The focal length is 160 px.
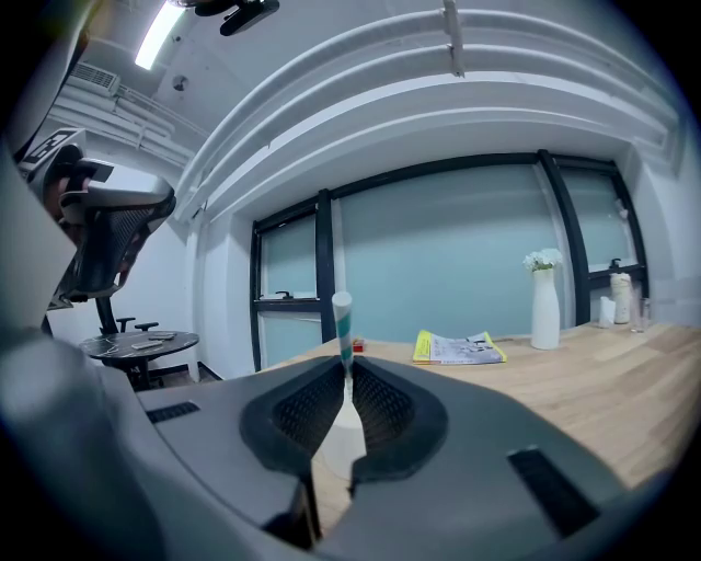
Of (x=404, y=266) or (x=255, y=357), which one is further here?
(x=255, y=357)

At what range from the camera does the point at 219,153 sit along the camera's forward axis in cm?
87.8

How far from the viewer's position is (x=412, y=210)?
0.99 m

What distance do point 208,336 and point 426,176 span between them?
2514 mm

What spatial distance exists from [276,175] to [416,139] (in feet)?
3.35

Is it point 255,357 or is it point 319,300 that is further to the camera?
point 255,357

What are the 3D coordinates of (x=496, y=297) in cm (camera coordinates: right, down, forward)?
(80.7, 11.7, 75.3)

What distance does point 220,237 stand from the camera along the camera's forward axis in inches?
54.32

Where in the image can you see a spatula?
[334,444]

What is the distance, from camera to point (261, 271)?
1.51 meters

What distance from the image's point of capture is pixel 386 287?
3.356 ft

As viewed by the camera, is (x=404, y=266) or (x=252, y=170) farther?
(x=252, y=170)

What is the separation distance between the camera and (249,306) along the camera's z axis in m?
1.44

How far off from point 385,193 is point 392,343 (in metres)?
0.97

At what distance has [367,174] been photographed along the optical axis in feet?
3.42

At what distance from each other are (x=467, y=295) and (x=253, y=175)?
1.80 meters

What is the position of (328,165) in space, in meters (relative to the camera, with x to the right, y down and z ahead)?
(-0.164, -0.709, 0.930)

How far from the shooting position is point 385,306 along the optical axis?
3.331 ft
